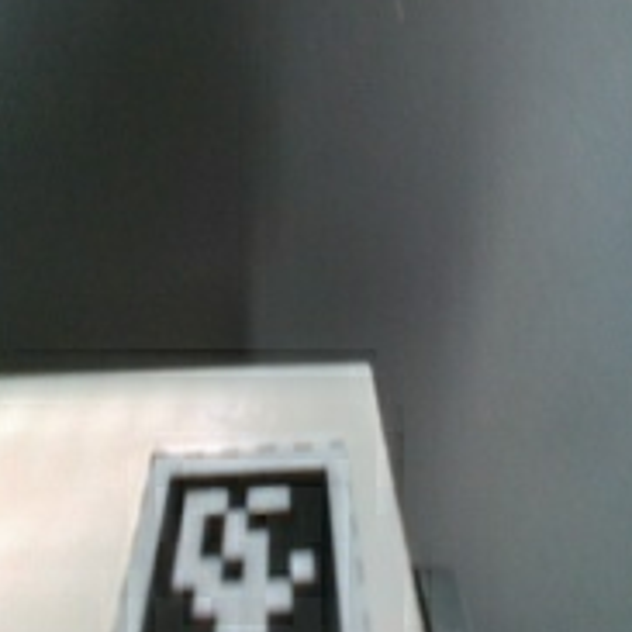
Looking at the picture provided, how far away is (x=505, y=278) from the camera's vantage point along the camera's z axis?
0.117m

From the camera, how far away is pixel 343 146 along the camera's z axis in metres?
0.107

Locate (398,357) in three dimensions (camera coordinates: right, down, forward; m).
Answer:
(0.018, 0.005, 0.118)

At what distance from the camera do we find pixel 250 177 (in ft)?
0.349

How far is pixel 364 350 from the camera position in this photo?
11.7 centimetres

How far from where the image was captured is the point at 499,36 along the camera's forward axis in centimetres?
10.5

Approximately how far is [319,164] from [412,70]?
0.067 feet

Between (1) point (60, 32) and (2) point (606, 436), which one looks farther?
(2) point (606, 436)

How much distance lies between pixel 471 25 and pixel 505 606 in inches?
3.12

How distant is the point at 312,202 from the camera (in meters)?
0.109

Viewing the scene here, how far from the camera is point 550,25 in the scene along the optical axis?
0.106 m

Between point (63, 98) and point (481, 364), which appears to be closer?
point (63, 98)

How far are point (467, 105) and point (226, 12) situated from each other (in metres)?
0.047

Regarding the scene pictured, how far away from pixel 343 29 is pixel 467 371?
50 millimetres

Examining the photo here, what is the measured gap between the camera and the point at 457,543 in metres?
0.130

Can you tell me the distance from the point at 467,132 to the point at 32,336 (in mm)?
90

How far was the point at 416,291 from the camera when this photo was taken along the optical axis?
4.54 inches

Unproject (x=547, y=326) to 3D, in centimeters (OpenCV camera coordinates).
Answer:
(5.0, 0.1, 12.0)

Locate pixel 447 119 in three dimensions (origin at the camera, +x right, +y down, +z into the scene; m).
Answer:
(0.026, -0.022, 0.108)

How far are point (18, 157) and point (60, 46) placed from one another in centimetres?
1.5
